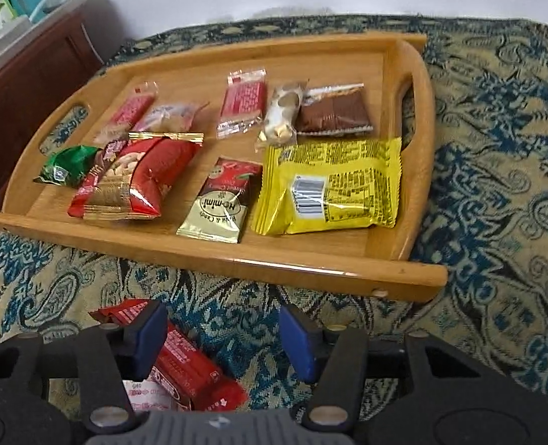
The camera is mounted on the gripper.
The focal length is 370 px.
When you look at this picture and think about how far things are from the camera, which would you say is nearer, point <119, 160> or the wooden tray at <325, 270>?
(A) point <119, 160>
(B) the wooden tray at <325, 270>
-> (B)
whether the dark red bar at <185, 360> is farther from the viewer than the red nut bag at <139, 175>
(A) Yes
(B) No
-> (B)
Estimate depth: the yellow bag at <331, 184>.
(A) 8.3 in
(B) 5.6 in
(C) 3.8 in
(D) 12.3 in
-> (A)
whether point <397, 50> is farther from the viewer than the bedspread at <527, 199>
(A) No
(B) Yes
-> (B)
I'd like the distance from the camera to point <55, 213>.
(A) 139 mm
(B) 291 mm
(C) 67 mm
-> (B)
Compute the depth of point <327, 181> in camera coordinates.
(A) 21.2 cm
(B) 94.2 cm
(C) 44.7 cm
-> (A)
